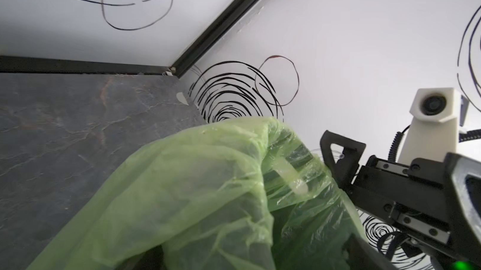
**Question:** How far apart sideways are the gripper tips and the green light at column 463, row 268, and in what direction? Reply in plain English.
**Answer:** Taken left-right from the claw, the green light at column 463, row 268 is located 22.5 cm to the right.

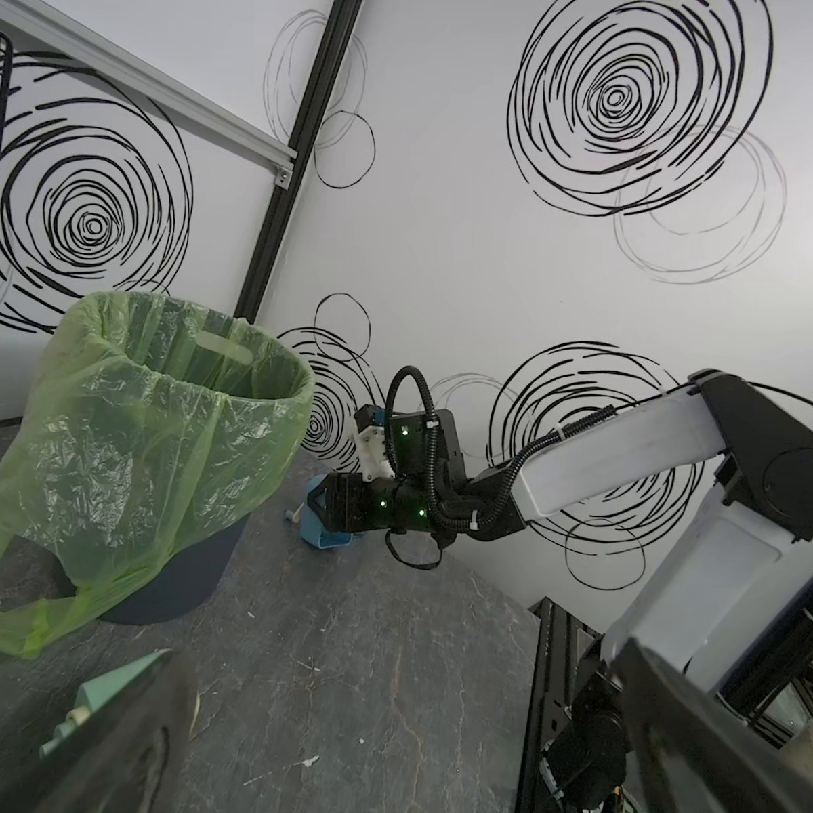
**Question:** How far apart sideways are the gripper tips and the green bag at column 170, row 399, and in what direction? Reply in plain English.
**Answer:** Taken left-right from the claw, the green bag at column 170, row 399 is located 16.4 cm to the left.

